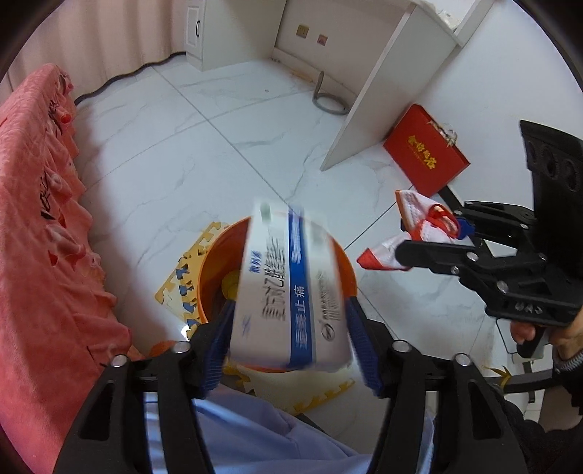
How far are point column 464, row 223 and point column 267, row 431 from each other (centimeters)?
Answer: 30.9 centimeters
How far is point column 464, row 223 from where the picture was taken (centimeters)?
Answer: 12.6 centimeters
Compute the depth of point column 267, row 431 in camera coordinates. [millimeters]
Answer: 219 millimeters
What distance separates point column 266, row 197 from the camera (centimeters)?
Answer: 74.6 centimeters
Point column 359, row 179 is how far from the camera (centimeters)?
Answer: 87.3 centimeters
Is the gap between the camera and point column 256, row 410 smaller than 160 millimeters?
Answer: no
